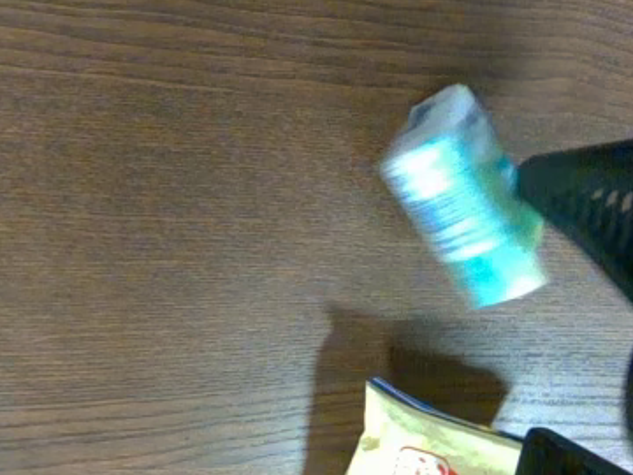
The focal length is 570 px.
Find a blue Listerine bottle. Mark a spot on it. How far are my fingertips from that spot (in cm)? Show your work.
Where the fingertips would meet: at (235, 464), depth: about 9.5 cm
Blue Listerine bottle: at (447, 171), depth: about 21.3 cm
Forward = object depth - fingertip depth = 21.3 - 9.5 = 11.8 cm
Right of the fingertips: about 7.8 cm
Down from the fingertips: about -6.8 cm
Total distance = sqrt(forward^2 + right^2 + down^2) = sqrt(11.8^2 + 7.8^2 + (-6.8)^2) = 15.7 cm
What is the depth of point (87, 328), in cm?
24.3
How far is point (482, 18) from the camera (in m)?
0.24
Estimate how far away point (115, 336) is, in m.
0.25
